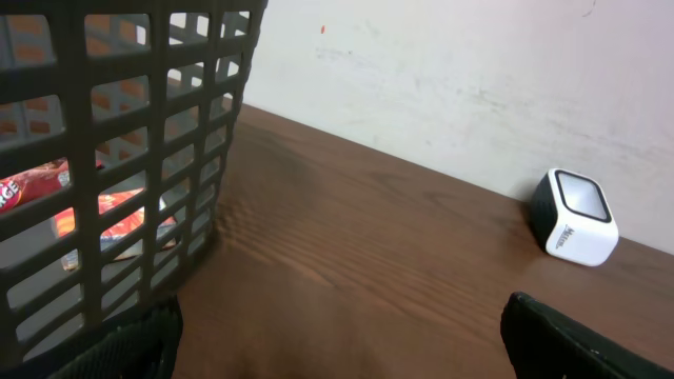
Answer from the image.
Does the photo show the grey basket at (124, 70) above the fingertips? Yes
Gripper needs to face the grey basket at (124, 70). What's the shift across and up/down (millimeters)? Left by 81 millimetres and up by 56 millimetres
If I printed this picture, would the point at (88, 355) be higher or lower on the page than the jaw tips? Lower
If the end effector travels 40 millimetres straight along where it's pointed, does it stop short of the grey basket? Yes
